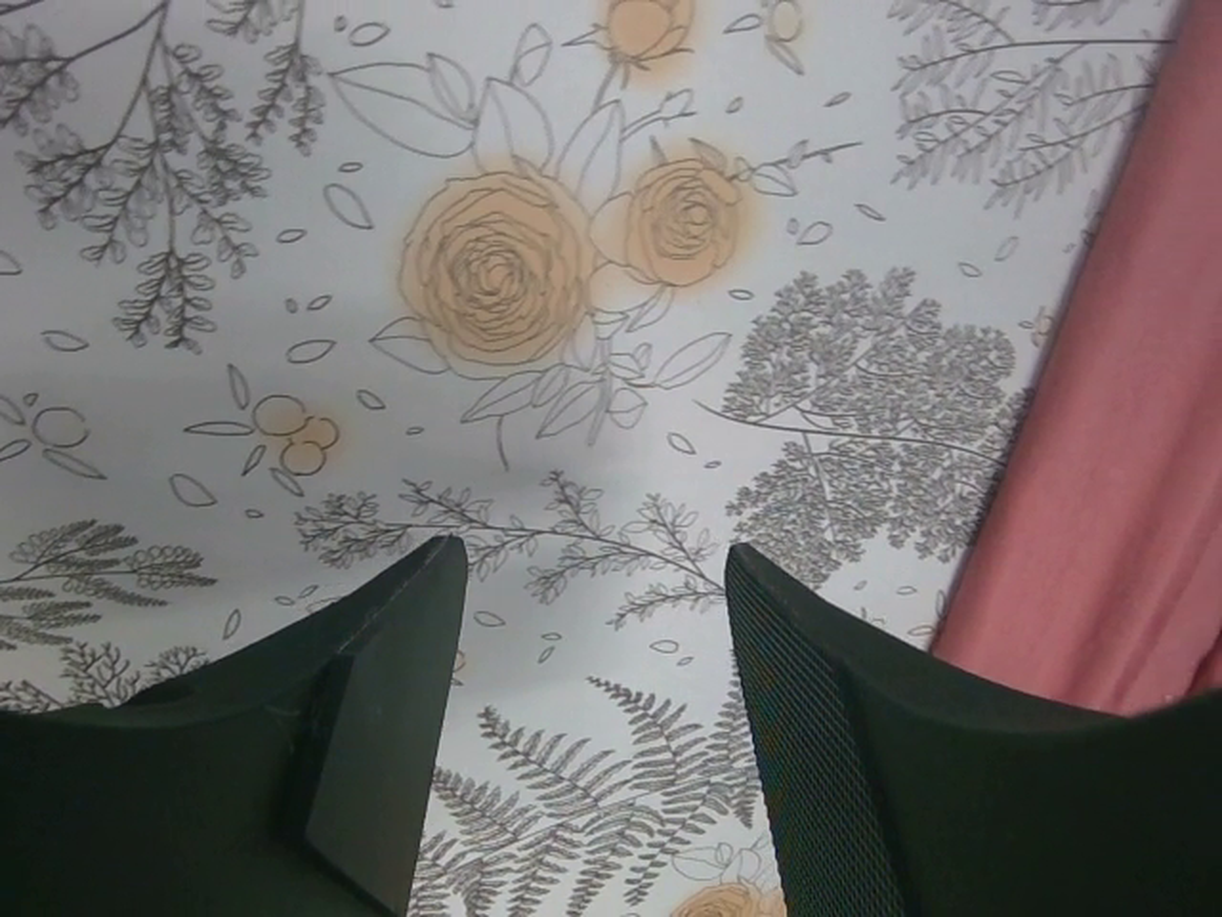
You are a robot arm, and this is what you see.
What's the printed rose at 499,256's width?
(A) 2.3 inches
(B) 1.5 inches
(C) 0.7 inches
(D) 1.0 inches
B
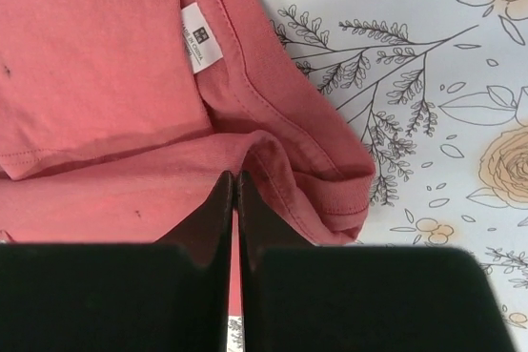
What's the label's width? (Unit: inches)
0.5 inches
